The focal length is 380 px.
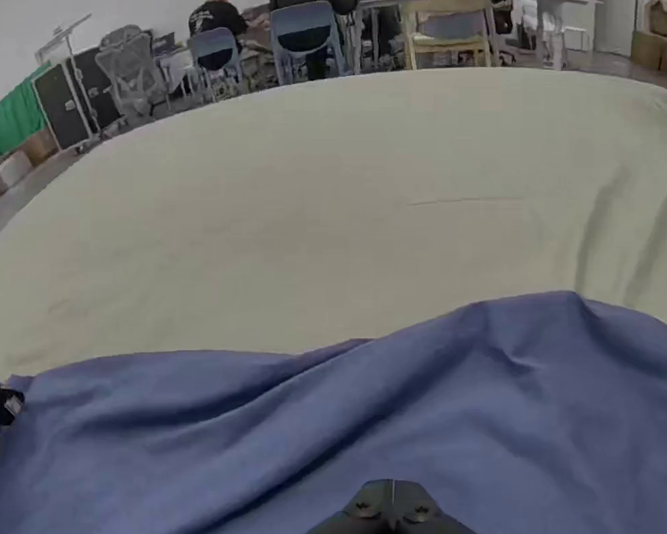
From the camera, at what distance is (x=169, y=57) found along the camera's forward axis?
3.563m

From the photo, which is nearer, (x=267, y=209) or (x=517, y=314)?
(x=517, y=314)

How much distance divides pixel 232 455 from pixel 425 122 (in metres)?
0.592

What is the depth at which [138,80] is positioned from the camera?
3.120 m

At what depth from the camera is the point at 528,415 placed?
7.37 inches

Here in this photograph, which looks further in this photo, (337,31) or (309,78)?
(309,78)

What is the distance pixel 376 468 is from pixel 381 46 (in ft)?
14.160

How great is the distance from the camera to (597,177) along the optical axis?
0.386m

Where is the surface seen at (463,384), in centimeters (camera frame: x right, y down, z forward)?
(7.7, 7.0, 21.3)

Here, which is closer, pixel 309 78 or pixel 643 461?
pixel 643 461

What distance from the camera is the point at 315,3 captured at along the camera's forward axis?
7.657 feet

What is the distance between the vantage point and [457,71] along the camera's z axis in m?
0.971

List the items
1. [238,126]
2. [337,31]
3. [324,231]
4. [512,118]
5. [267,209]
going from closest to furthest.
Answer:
1. [324,231]
2. [267,209]
3. [512,118]
4. [238,126]
5. [337,31]

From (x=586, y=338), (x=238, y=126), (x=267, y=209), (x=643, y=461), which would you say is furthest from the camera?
(x=238, y=126)

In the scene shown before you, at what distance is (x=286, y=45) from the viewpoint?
2.576 m

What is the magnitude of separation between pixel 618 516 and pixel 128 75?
160.63 inches

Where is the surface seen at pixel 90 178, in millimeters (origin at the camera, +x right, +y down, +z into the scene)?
(-672, -261, 931)

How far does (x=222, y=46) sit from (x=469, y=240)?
3.291 m

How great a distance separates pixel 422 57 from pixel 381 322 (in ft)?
8.954

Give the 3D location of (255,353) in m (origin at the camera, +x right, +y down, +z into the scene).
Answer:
(-0.060, 0.064, 0.284)

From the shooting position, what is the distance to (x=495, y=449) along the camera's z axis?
180mm

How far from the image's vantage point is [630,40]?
4.065 m

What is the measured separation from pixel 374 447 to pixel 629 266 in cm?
26.4
